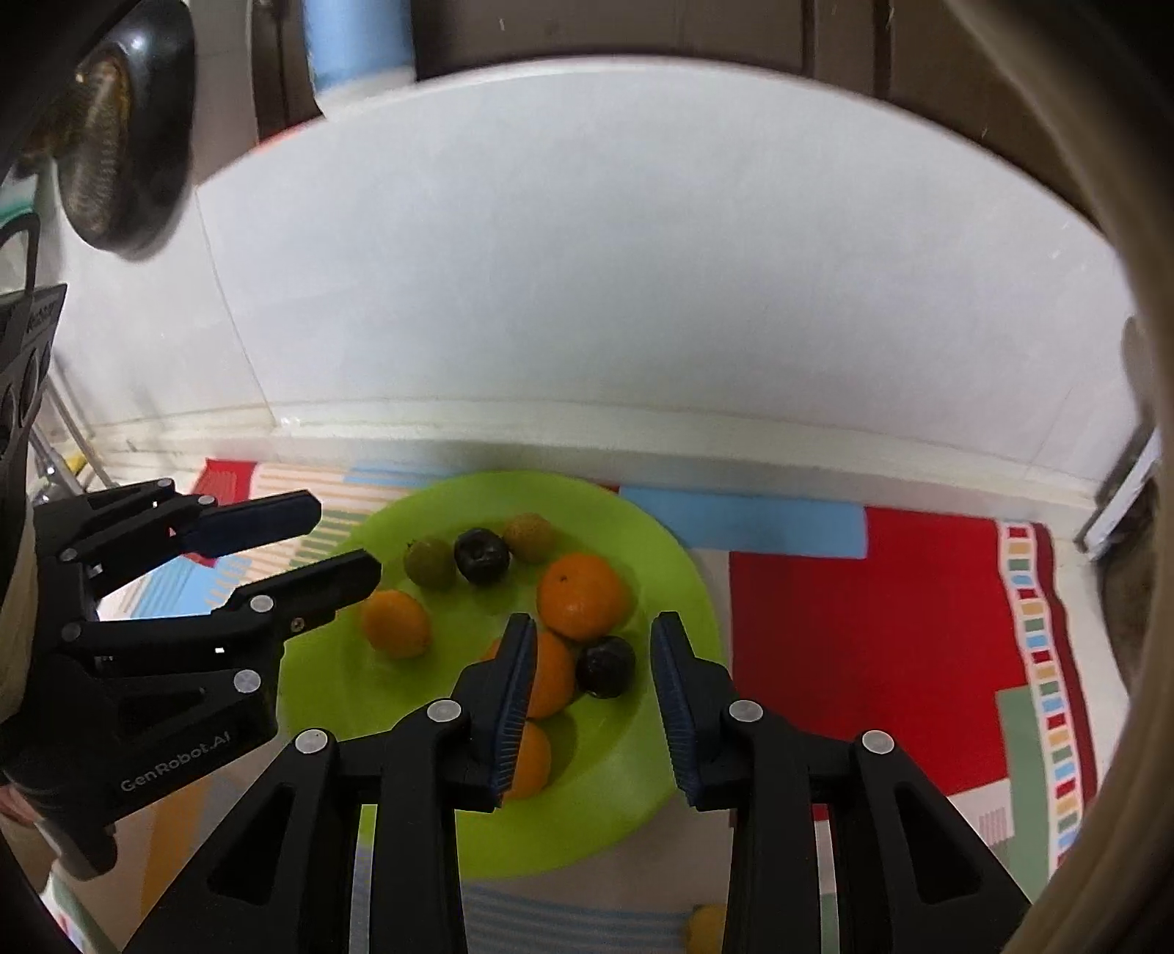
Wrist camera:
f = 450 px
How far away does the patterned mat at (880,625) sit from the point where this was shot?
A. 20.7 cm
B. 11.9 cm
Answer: A
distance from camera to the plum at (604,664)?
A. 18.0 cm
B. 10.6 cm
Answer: A
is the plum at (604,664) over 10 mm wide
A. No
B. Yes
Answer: B
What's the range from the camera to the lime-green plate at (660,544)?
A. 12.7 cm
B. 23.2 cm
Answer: B
